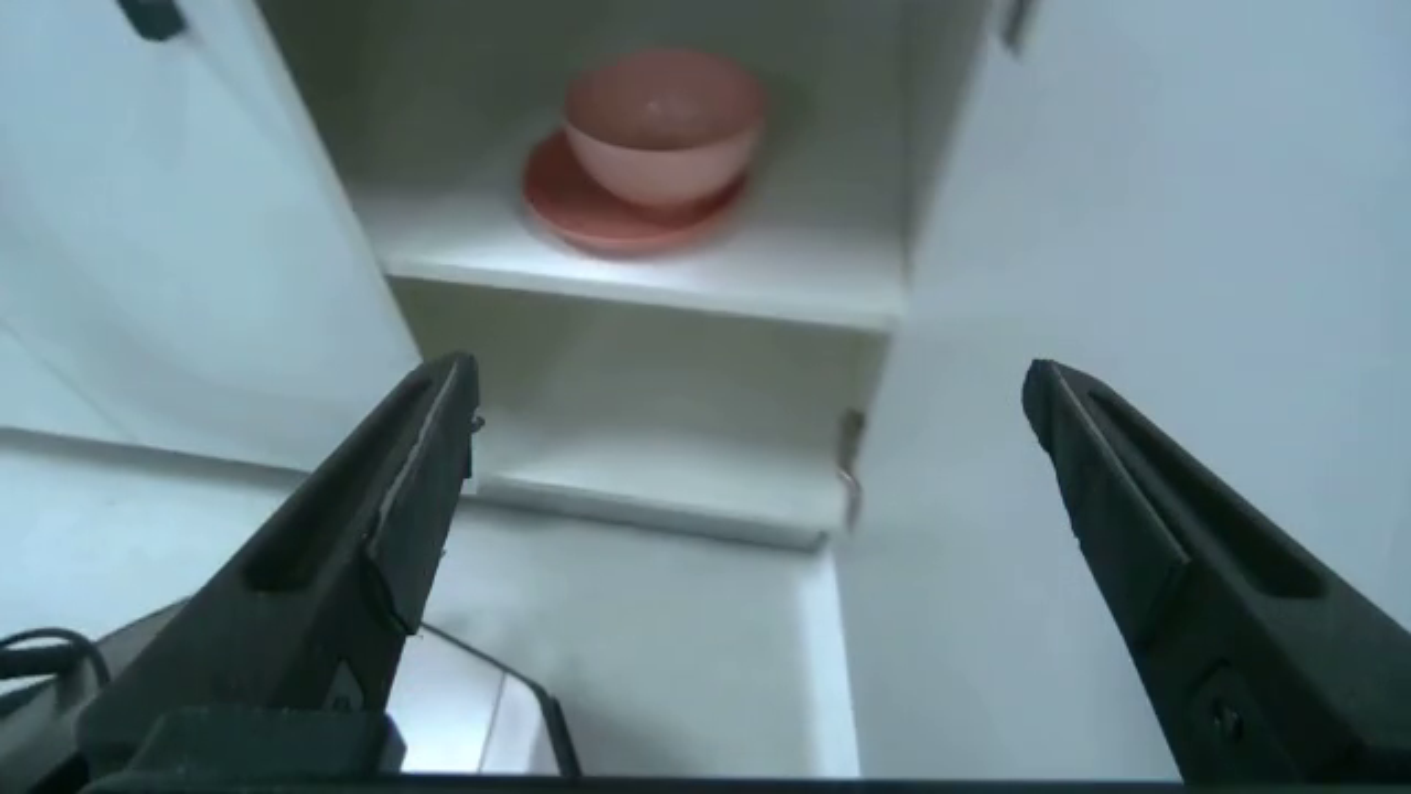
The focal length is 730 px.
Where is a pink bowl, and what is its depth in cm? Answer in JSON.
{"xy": [664, 111], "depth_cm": 56.1}
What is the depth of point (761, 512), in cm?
71.7
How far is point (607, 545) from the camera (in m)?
0.829
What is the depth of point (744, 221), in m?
0.545
